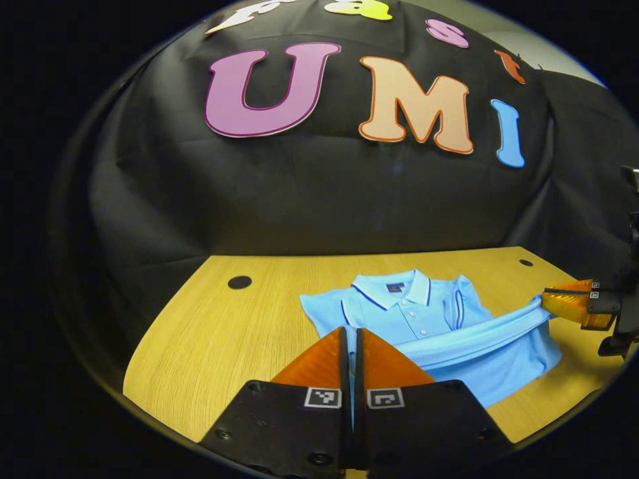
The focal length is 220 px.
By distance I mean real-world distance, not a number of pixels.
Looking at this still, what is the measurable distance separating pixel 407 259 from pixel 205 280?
473 mm

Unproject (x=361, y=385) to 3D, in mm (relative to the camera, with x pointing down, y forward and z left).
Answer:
(75, 74, -16)

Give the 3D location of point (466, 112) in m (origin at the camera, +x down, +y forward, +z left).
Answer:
(-0.390, 0.361, -0.361)

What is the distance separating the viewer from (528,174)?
412mm

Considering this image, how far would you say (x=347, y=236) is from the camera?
1.608 feet

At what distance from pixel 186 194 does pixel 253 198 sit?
6.79 inches

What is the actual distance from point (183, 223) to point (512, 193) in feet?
3.088

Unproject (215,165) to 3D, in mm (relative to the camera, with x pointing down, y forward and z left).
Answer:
(-182, 402, 234)

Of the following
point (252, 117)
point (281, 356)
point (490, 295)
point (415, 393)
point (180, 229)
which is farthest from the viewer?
point (180, 229)

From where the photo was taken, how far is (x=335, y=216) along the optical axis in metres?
0.469

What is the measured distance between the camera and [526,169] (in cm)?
40.7

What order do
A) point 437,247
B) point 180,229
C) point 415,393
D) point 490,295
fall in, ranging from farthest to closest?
1. point 437,247
2. point 180,229
3. point 490,295
4. point 415,393

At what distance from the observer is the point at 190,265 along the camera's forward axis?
48.5 centimetres

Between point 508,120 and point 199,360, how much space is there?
0.960 meters

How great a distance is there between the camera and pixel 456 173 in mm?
431

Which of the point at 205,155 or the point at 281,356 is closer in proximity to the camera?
the point at 281,356

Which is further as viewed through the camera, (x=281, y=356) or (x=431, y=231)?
(x=431, y=231)

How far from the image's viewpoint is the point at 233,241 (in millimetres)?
478

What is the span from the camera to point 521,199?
447 mm

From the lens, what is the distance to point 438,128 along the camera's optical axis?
38.6 cm

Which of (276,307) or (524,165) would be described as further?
(524,165)

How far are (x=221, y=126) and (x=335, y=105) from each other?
0.819 ft

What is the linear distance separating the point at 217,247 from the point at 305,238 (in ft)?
0.722
